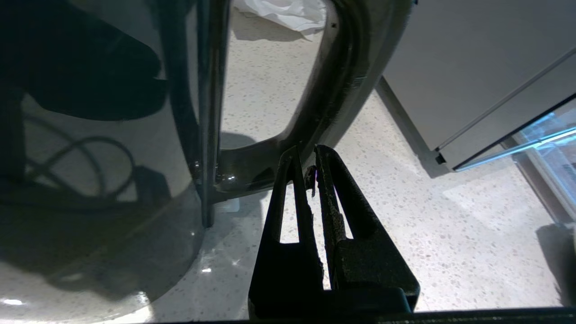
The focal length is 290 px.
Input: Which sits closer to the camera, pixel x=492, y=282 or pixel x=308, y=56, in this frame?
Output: Pixel x=492, y=282
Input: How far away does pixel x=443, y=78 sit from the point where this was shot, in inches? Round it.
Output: Approx. 11 inches
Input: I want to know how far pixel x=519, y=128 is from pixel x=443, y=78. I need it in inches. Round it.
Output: Approx. 3 inches
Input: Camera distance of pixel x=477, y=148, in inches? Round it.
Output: Approx. 10 inches
